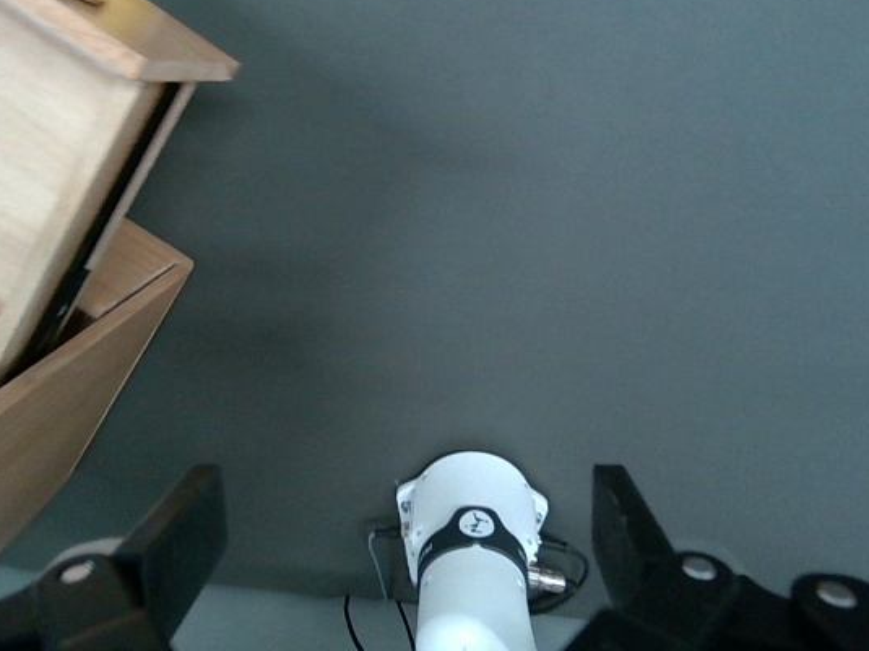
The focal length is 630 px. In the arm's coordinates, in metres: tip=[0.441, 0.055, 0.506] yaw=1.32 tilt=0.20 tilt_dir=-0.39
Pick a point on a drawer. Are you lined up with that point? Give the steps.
Drawer: pixel (12, 148)
Where the gripper would land: (446, 152)
Gap right in the picture ≈ -0.245 m
Gap up in the picture ≈ 0.054 m
Picture right, in the arm's axes = (cos(yaw), sin(yaw)) = (cos(1.32), sin(1.32)) = (0.248, 0.969)
Picture up, in the arm's axes = (-sin(yaw), cos(yaw)) = (-0.969, 0.248)
Move = gap right × picture right + gap up × picture up = -0.245 × (0.248, 0.969) + 0.054 × (-0.969, 0.248) = (-0.113, -0.224) m
Target = tip + move = (0.441, 0.055) + (-0.113, -0.224) = (0.328, -0.169) m
Length of the move = √((-0.113)² + (-0.224)²) = 0.251 m
Lined up (within 0.02 m)? 0.251 ≥ 0.02, so no
